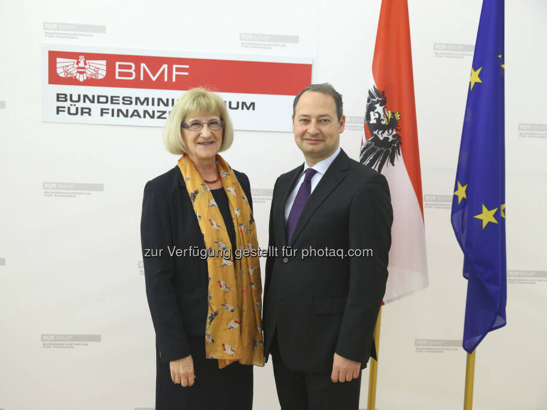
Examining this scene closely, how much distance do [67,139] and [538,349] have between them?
11.8ft

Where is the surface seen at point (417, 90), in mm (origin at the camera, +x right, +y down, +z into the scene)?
(968, -775, 2765)

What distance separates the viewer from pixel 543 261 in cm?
289

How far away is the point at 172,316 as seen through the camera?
1.59 metres

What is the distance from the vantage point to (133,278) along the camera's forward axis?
2.78 meters

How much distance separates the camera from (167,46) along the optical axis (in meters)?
2.64

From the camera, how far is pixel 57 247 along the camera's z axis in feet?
8.97

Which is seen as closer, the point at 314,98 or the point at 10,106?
the point at 314,98

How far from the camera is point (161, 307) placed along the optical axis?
62.4 inches

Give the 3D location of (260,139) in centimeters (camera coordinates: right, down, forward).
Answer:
(-9, -44, 274)

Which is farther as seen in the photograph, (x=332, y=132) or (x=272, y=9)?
(x=272, y=9)

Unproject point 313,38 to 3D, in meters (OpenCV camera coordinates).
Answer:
(0.26, -1.10, 2.69)

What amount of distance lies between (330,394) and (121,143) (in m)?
2.01

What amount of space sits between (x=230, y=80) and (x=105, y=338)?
196 centimetres

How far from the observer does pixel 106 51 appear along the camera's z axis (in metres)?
2.61

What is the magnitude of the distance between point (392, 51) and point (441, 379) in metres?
2.25

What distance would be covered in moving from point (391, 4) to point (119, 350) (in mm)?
2763

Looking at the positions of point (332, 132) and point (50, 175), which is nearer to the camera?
point (332, 132)

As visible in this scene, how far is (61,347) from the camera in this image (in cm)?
276

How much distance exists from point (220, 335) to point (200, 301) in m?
0.16

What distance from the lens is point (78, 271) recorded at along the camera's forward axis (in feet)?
9.02
